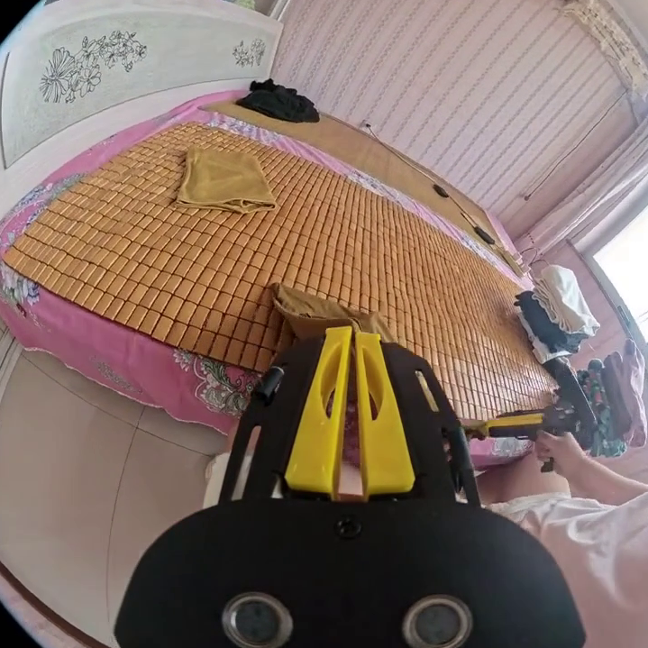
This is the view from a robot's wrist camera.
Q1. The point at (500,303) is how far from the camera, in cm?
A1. 92.7 cm

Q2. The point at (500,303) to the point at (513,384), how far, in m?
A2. 0.430 m

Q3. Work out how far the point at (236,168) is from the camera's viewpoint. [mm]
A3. 673 mm

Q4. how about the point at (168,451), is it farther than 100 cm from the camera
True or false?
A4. false

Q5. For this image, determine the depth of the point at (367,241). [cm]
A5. 73.5 cm

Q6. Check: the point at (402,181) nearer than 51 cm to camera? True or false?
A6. false

